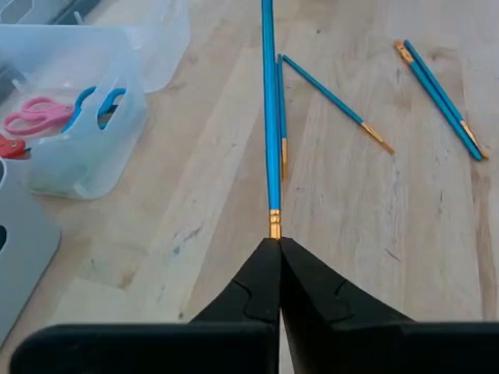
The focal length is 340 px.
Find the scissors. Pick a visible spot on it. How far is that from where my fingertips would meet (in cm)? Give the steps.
Where the fingertips would meet: pixel (273, 249), depth ≈ 11.0 cm
Scissors: pixel (45, 113), depth ≈ 34.8 cm
Forward = object depth − fingertip depth = 34.8 − 11.0 = 23.8 cm
Right of the fingertips ≈ -21.6 cm
Down from the fingertips ≈ -9.9 cm
Distance = √(forward² + right² + down²) = √(23.8² + (-21.6)² + (-9.9)²) = 33.6 cm
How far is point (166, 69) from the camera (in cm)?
37.3
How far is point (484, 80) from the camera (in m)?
0.327
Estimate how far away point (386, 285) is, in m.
0.228
